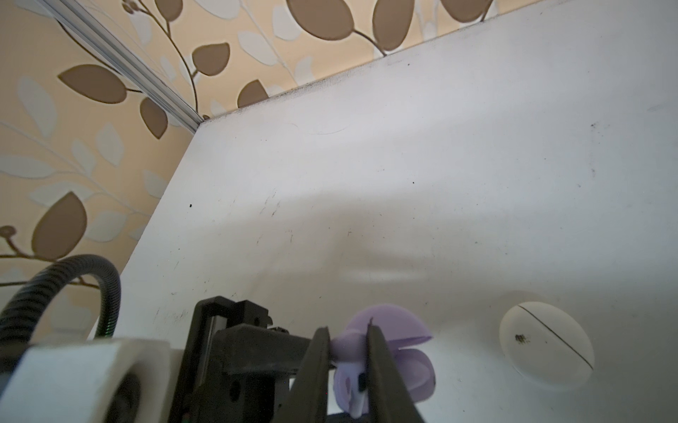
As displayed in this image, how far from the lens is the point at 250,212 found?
364mm

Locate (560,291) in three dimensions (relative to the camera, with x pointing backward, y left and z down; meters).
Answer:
(-0.181, -0.162, 0.062)

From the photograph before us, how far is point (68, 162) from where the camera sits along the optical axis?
428 millimetres

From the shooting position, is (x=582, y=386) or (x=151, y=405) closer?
(x=151, y=405)

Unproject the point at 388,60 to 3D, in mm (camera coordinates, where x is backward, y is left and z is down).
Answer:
(-412, -71, -236)

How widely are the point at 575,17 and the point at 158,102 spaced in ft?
2.58

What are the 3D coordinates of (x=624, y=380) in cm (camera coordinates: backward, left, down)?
(-14.9, -17.4, 10.4)

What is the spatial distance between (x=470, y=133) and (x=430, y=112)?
6.3 cm

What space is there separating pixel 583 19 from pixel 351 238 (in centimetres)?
38.0

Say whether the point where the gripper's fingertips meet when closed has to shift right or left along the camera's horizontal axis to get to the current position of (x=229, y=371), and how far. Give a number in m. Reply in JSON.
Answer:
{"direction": "left", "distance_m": 0.055}

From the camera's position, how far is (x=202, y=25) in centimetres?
44.1

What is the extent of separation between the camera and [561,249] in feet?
0.63

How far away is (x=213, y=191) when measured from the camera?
0.43m

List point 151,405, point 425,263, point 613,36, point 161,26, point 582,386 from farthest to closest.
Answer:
point 161,26, point 613,36, point 425,263, point 582,386, point 151,405

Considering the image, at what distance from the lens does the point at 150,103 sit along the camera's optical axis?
55.6cm

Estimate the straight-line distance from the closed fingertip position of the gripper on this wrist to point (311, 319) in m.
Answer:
0.17

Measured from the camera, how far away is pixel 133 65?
50.7cm

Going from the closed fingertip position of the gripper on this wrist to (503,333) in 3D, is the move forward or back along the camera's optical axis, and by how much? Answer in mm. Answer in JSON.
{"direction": "forward", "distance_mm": 75}

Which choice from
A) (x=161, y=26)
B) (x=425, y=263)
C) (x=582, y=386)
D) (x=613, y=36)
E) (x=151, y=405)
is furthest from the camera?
(x=161, y=26)

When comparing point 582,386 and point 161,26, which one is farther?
point 161,26

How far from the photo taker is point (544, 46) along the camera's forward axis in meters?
0.29

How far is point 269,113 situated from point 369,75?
0.21 meters

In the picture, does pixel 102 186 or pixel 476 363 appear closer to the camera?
pixel 476 363

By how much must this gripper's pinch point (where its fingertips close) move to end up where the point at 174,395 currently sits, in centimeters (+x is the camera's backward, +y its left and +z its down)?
(-2.0, 8.3, 3.6)

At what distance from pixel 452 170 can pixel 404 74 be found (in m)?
0.20

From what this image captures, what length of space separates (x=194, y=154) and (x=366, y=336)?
1.927 ft

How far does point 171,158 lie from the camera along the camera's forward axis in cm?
58.7
